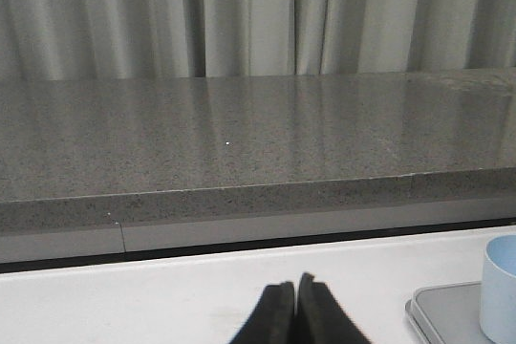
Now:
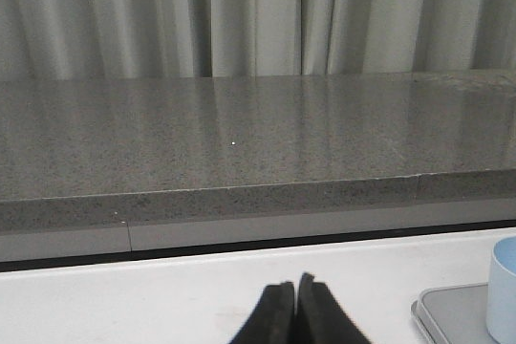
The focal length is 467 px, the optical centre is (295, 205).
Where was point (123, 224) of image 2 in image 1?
[116, 225]
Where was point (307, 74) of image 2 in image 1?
[301, 73]
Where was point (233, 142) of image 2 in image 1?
[227, 143]
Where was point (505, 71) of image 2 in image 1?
[498, 70]
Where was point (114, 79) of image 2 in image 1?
[107, 80]
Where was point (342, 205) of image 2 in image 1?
[336, 205]
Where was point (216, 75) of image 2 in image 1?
[210, 75]
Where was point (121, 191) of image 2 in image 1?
[114, 192]
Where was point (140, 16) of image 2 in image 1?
[134, 17]
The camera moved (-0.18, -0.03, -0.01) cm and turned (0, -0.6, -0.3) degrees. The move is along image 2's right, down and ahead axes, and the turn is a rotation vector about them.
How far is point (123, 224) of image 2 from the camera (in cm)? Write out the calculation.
Match in image 1: (116, 225)
Lens distortion: small
With the camera's turn undone = (116, 225) rotated by (0, 0.6, 0.3) degrees = (121, 224)
Parallax in x = 121 - 123 = -2 px, too small to triangulate
Depth by eye: about 57.2 cm
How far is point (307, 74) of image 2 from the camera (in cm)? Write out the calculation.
Match in image 1: (301, 73)
Lens distortion: small
With the camera's turn undone = (301, 73) rotated by (0, 0.6, 0.3) degrees = (307, 73)
Parallax in y = 73 - 74 = -1 px, too small to triangulate
Depth by eye: about 114.6 cm
